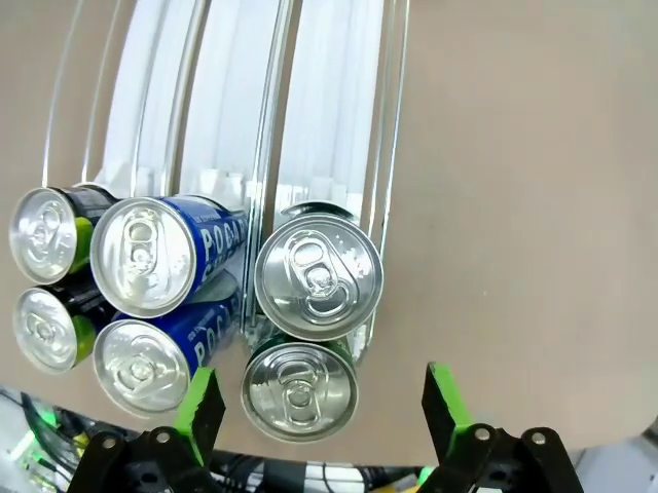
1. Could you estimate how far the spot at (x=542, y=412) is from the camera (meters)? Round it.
0.33 meters.
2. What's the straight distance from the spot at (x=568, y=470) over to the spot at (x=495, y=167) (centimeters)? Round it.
26 centimeters.
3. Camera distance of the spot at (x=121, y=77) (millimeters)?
254 millimeters.
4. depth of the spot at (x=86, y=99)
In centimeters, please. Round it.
26 centimeters.
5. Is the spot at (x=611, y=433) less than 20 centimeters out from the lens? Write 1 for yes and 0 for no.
0
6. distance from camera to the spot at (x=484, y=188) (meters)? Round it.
0.29 meters.
